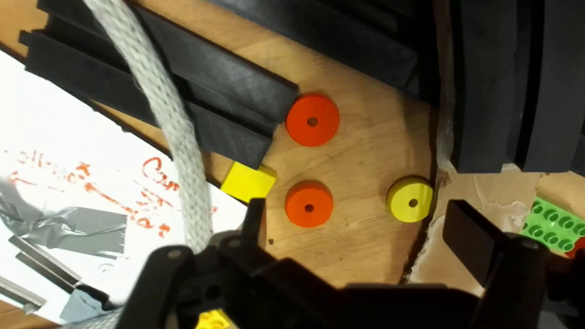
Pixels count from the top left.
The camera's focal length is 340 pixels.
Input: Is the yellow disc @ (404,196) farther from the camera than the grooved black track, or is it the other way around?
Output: The yellow disc
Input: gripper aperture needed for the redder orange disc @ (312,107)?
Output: Around 0.035m
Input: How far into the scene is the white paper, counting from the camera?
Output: Around 0.216m
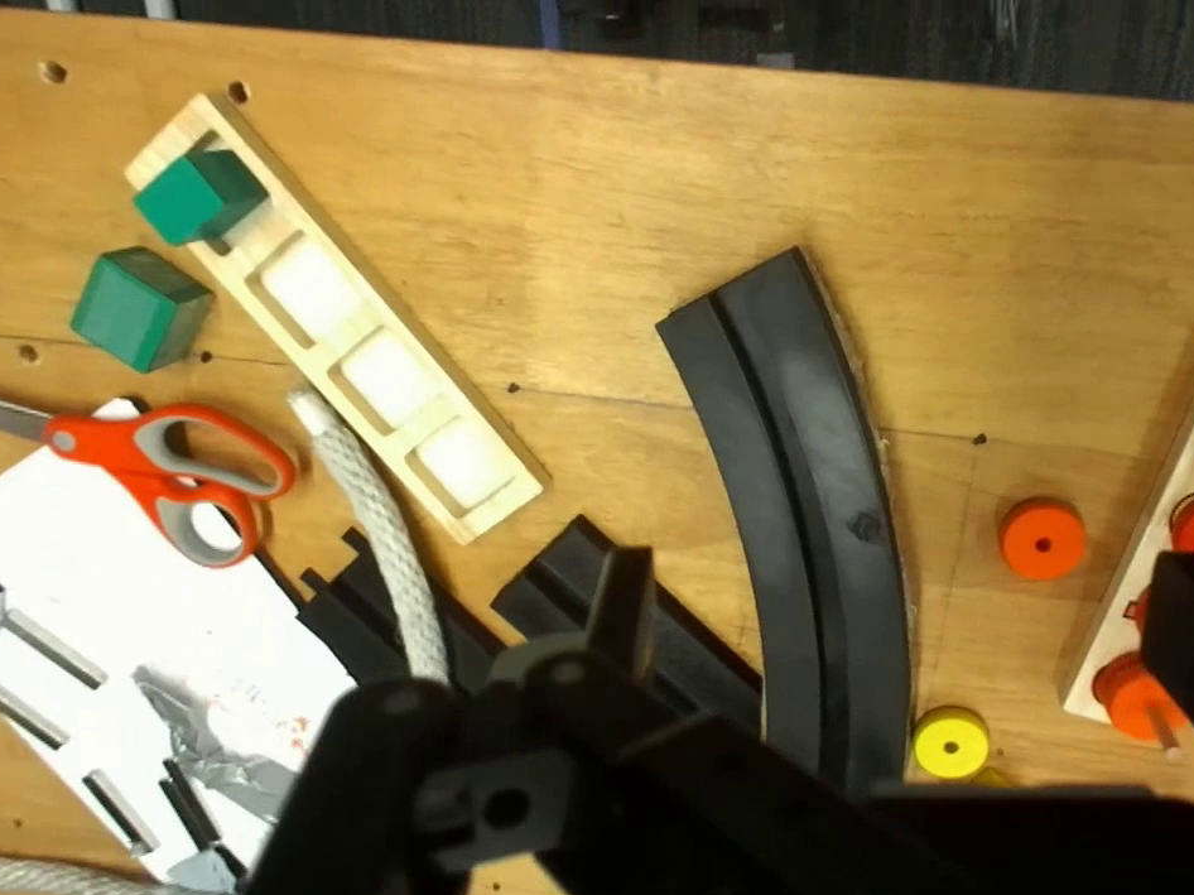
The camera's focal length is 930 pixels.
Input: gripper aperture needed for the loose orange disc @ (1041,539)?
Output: Around 0.038m
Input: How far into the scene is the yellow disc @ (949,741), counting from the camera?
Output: Around 0.460m
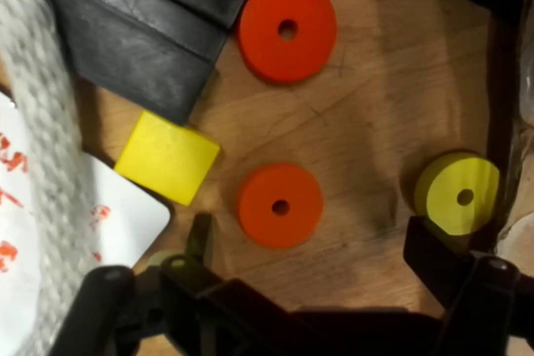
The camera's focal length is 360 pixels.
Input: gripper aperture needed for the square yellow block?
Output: Around 0.032m
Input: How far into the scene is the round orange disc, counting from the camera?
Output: Around 0.150m
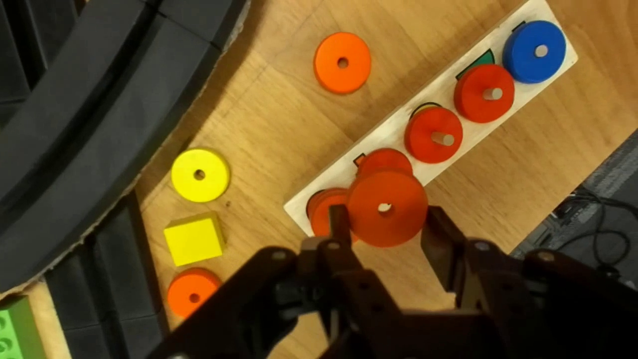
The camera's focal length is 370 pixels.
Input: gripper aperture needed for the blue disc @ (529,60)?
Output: Around 0.038m
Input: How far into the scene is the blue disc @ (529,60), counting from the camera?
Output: Around 0.227m
